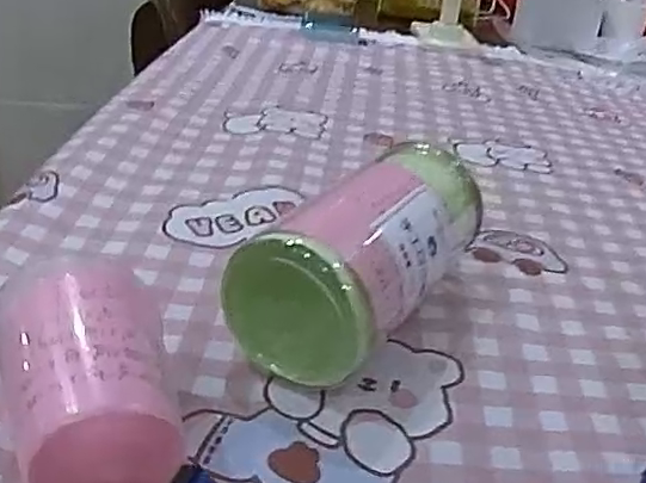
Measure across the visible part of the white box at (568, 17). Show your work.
True size: about 12.2 cm
Endpoints: (514, 8), (602, 23)
Size in pixels = sqrt((602 - 514)^2 + (23 - 8)^2) = 89 px
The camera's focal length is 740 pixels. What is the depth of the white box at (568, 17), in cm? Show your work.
Distance = focal length * true size / size in pixels = 740 * 12.2 / 89 = 101.4 cm
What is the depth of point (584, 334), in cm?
37.1
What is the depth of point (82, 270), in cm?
23.5
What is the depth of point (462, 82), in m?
0.718
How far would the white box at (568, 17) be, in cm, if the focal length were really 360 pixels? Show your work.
Distance = focal length * true size / size in pixels = 360 * 12.2 / 89 = 49.3 cm
